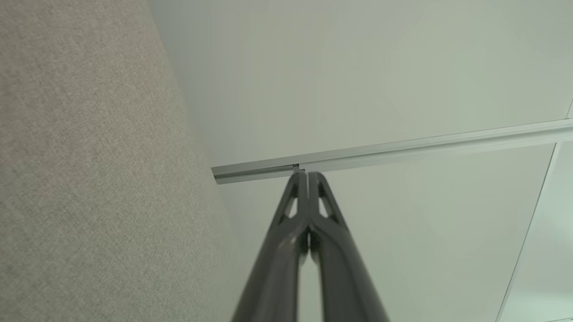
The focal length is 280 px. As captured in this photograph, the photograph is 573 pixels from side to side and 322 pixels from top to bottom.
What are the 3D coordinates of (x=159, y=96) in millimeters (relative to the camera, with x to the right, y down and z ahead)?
(-143, -74, 334)

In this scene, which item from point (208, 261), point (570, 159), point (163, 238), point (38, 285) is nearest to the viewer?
point (38, 285)

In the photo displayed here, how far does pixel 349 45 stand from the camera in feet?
2.084

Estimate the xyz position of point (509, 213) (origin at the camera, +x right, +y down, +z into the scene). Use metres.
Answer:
(0.767, 0.183, 0.895)

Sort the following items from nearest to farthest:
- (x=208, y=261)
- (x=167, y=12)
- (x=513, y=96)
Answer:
(x=208, y=261) < (x=167, y=12) < (x=513, y=96)

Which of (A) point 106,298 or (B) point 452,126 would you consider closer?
(A) point 106,298

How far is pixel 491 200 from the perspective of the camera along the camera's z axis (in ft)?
2.842

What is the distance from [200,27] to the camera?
0.619 meters

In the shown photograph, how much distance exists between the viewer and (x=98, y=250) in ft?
0.670

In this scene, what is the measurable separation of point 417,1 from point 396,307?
1.116 metres

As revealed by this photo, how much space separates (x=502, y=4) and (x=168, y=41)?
747 millimetres

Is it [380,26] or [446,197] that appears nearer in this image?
[380,26]

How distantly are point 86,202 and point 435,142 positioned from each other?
79.0cm

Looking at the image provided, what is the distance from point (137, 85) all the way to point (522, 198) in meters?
1.115

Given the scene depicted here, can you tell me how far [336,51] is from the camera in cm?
64.2

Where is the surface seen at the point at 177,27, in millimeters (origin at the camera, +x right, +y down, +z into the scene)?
(-230, -284, 620)

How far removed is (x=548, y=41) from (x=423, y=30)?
32.8 centimetres

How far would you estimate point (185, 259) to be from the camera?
1.036ft

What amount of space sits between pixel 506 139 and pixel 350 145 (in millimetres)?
464

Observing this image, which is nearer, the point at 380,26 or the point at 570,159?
the point at 380,26

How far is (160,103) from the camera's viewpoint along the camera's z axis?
1.092 ft

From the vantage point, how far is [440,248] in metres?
0.969

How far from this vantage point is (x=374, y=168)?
80.8 centimetres
